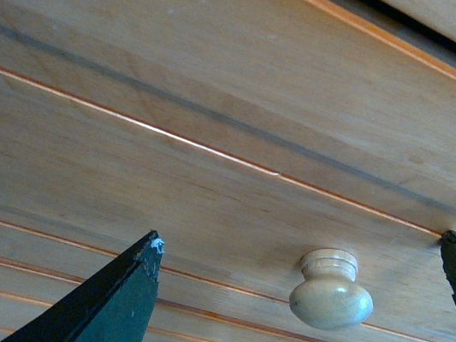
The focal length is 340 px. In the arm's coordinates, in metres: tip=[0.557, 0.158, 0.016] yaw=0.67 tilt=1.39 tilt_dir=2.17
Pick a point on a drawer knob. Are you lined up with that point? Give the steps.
Drawer knob: at (331, 299)
Going straight down, the gripper lands at: (294, 240)
Error right in the picture ≈ 0.013 m
Error up in the picture ≈ -0.013 m
Picture right, in the arm's axes = (cos(yaw), sin(yaw)) = (cos(0.67), sin(0.67)) = (0.784, 0.621)
Picture up, in the arm's axes = (-sin(yaw), cos(yaw)) = (-0.621, 0.784)
Move = error right × picture right + error up × picture up = 0.013 × (0.784, 0.621) + (-0.013) × (-0.621, 0.784) = (0.018, -0.002) m
Target = tip + move = (0.557, 0.158) + (0.018, -0.002) = (0.575, 0.156) m
Distance to move = √(0.018² + (-0.002)²) = 0.018 m
Lined up (within 0.02 m)? 0.018 < 0.02, so yes
